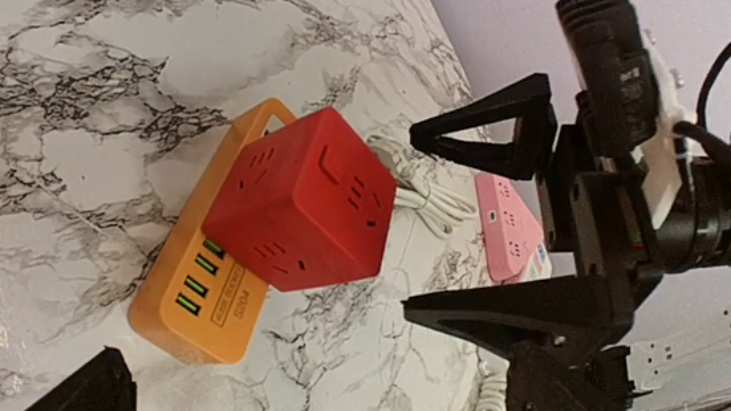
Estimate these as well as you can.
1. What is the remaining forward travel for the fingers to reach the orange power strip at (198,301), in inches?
Roughly 3.0 in
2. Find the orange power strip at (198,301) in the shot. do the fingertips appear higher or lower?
Lower
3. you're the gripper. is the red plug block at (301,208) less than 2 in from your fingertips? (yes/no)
No
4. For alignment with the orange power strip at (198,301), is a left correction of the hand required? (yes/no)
Yes
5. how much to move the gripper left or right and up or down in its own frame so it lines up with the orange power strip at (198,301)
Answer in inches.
2.1 in left, 2.1 in down
